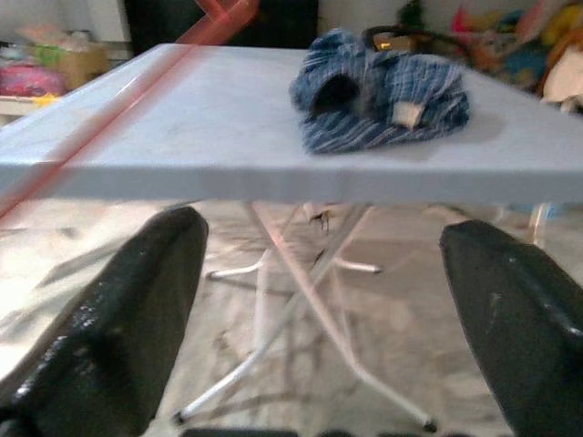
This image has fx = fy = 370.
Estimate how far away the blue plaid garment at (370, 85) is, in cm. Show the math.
Actual size ≈ 17.7 cm
Edges: (292, 98), (460, 72)
Apparent size = sqrt((460 - 292)^2 + (98 - 72)^2) = 170 px
Distance = focal length * actual size / apparent size = 370 * 17.7 / 170 = 38.5 cm
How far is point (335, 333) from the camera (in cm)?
73.7
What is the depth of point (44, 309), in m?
1.15
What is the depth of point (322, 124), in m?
0.36
